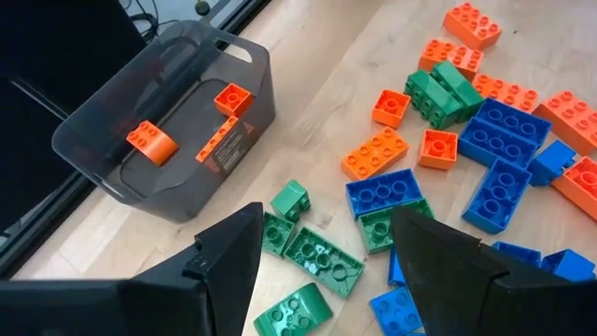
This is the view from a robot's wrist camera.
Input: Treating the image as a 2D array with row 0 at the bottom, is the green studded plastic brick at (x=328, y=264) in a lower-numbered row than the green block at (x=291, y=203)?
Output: Yes
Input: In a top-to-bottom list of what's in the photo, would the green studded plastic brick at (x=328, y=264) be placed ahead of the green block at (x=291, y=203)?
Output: No
